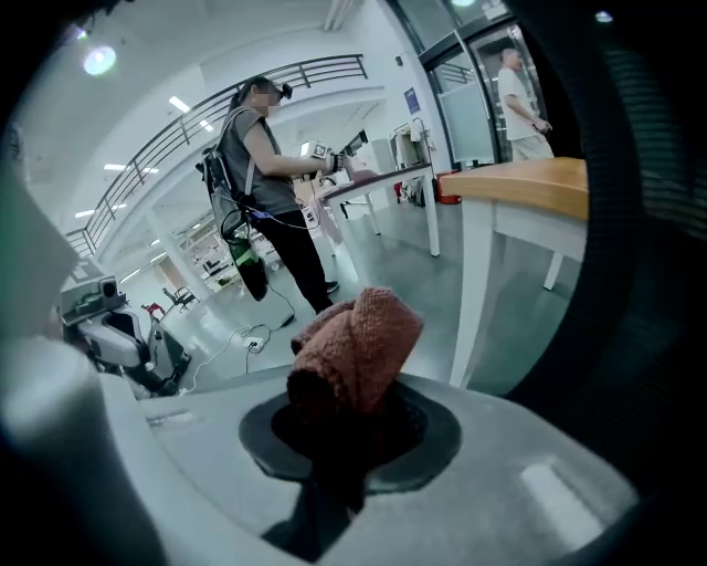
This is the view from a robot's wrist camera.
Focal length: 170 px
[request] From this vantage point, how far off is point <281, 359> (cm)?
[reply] Point <281, 359> has a depth from the camera of 103.3 cm.
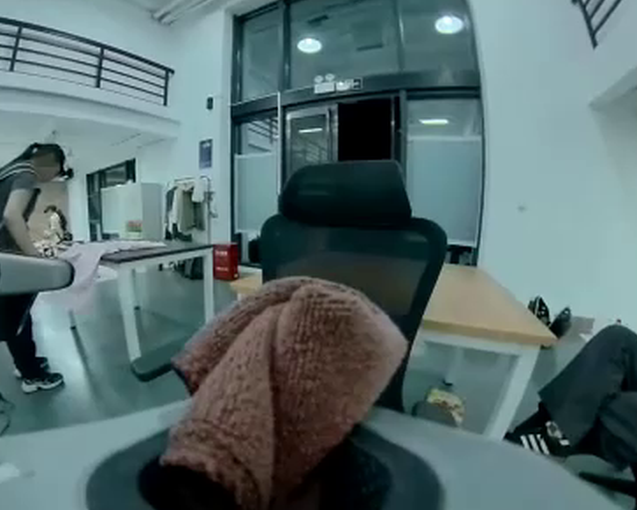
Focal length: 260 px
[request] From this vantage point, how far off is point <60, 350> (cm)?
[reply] Point <60, 350> has a depth from the camera of 132.0 cm.
